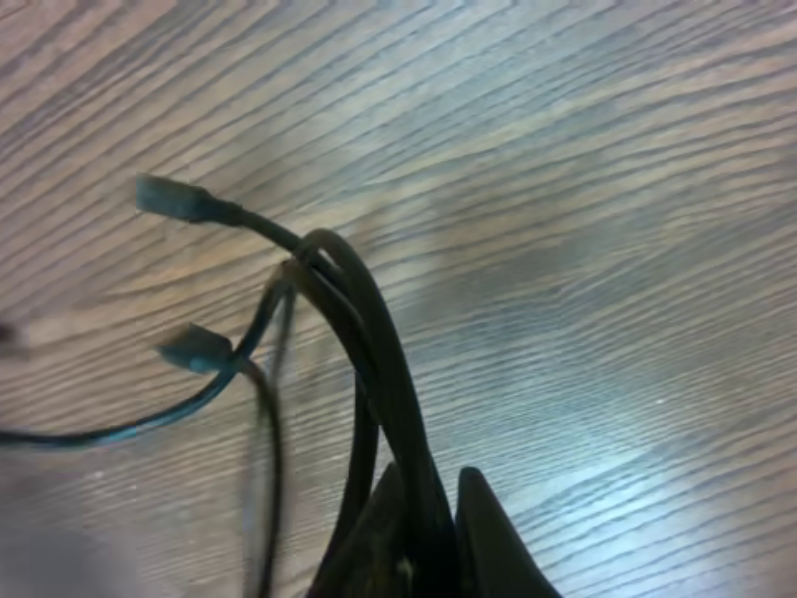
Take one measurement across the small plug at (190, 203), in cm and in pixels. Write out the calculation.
Actual span: about 4.9 cm
Edge pixels: (137, 190), (240, 216)
Apparent span = sqrt((240 - 137)^2 + (216 - 190)^2) = 106 px
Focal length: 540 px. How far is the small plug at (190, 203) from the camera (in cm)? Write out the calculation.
Depth = focal length * actual span / apparent span = 540 * 4.9 / 106 = 25.0 cm
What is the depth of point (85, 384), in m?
0.268
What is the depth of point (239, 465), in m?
0.274
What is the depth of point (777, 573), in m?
0.269
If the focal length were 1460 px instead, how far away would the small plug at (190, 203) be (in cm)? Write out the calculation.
Depth = focal length * actual span / apparent span = 1460 * 4.9 / 106 = 67.5 cm
